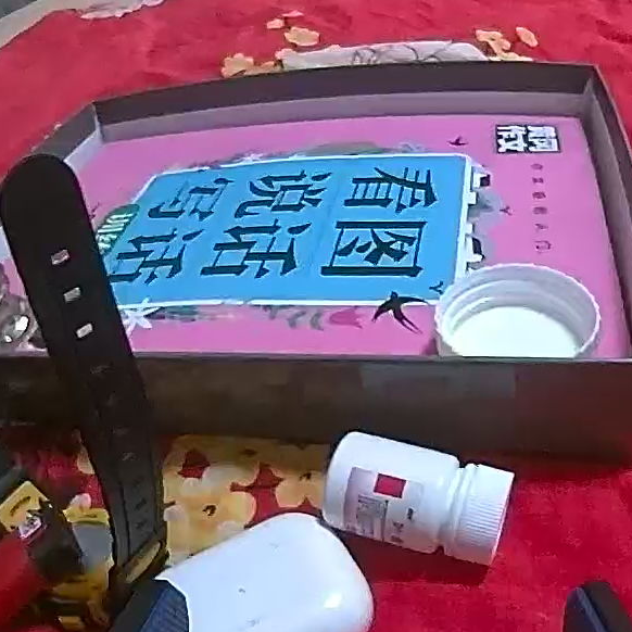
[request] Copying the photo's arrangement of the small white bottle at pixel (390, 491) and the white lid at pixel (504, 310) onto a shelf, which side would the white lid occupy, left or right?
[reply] right
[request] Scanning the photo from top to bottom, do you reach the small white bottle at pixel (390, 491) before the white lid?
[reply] no
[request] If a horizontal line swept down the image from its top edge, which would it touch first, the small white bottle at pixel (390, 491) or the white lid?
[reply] the white lid
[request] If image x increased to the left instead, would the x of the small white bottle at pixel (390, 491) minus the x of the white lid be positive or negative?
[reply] positive
